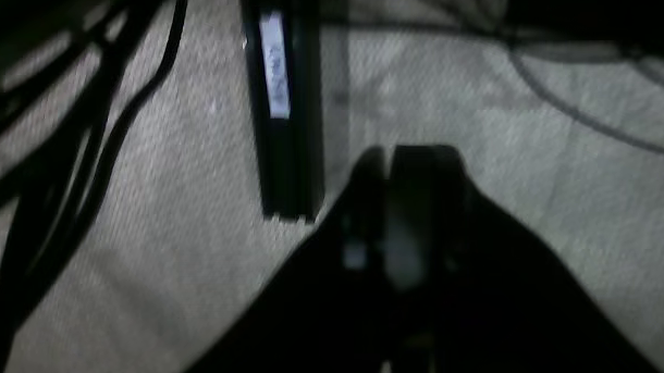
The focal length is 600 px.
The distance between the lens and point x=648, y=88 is 54.3 cm.
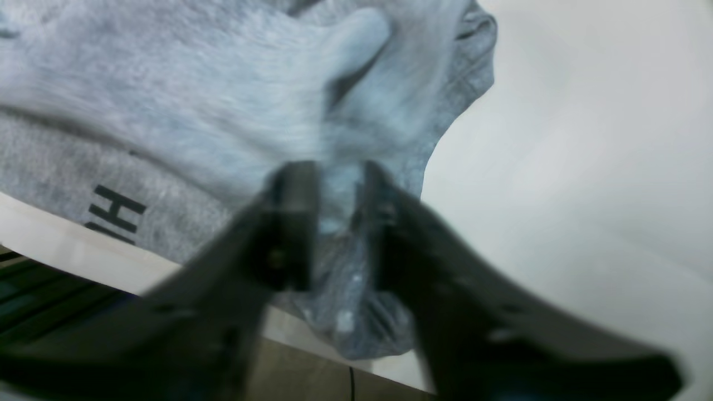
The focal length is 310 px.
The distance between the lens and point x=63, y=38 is 14.2 cm.
